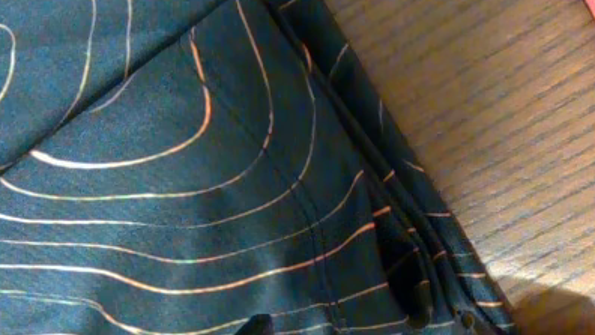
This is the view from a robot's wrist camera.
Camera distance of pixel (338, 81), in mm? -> 116
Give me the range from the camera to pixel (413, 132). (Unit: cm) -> 11.5
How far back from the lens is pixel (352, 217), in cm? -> 11.8
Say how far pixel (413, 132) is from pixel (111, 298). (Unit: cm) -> 9.0
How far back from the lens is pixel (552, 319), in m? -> 0.115
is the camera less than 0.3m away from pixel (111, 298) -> Yes
